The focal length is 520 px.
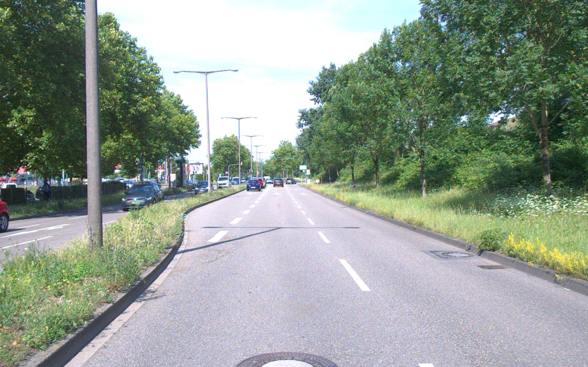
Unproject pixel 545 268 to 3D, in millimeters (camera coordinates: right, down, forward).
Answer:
(4104, 1326, 8577)

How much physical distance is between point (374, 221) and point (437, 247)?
8516 millimetres

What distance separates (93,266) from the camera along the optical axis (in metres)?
7.21

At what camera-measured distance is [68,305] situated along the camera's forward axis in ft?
16.9

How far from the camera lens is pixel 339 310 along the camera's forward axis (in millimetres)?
6316

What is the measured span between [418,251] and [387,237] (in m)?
3.06

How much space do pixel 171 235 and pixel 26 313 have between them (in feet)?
24.3

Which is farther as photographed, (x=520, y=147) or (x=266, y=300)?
(x=520, y=147)

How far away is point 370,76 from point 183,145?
33.1 metres

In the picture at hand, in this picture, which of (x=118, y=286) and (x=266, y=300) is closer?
(x=118, y=286)

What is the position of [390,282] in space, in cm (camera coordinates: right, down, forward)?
(147, 144, 793)

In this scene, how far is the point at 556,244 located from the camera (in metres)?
9.39

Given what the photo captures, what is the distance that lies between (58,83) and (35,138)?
16.3 m

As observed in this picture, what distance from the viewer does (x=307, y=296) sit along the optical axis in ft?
22.6

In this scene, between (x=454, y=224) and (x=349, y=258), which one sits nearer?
(x=349, y=258)

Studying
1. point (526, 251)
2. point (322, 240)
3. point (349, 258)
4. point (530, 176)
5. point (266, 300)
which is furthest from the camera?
point (530, 176)

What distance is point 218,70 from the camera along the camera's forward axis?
140 ft

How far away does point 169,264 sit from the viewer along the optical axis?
31.2ft

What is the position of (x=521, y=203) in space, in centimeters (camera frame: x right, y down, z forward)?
(717, 61, 1654)

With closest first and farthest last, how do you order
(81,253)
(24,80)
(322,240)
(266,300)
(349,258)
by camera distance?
1. (266,300)
2. (81,253)
3. (349,258)
4. (322,240)
5. (24,80)

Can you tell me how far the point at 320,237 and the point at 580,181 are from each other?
11.6 metres

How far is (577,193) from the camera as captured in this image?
62.2 feet

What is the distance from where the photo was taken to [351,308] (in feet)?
20.7
